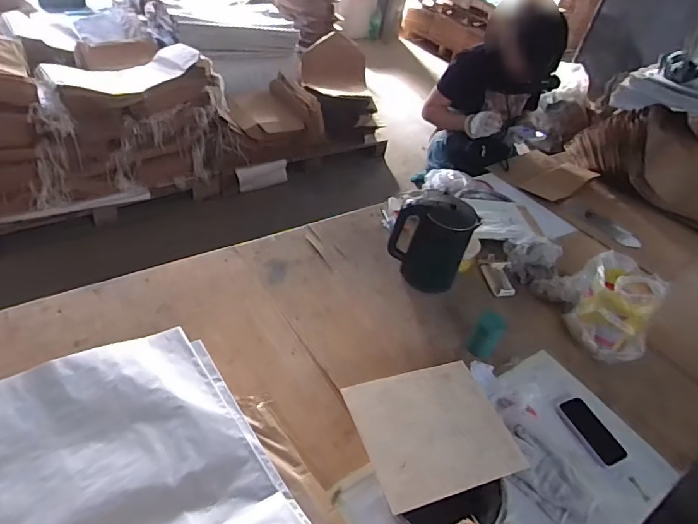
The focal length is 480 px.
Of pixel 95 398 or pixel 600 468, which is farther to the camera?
pixel 600 468

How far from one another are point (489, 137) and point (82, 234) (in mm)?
1886

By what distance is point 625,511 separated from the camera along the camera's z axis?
2.958 ft

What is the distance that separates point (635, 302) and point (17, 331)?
1321mm

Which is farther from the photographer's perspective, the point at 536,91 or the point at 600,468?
the point at 536,91

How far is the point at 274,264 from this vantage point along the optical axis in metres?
1.259

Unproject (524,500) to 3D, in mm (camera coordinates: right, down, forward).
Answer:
(317, 432, 876)

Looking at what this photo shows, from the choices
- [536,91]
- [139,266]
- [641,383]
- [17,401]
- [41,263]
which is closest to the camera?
[17,401]

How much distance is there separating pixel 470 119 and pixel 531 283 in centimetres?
81.7

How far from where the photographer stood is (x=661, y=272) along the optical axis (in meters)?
1.638

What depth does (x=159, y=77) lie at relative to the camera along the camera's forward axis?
2.211 m

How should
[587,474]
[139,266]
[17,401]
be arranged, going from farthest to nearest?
[139,266] → [587,474] → [17,401]

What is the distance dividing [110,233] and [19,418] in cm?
176.4

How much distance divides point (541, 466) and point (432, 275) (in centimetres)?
54.7

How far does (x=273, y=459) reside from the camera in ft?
2.843

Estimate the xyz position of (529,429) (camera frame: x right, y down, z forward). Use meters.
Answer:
(0.364, 0.337, 0.974)

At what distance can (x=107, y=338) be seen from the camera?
1.018m

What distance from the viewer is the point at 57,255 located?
7.354 ft

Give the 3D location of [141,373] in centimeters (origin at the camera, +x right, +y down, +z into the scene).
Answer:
(-37.7, 20.2, 87.7)

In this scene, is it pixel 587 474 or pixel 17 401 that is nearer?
pixel 17 401

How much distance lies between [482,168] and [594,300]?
3.243 ft

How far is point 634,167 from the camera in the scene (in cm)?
208.3

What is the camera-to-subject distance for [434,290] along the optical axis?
52.63 inches
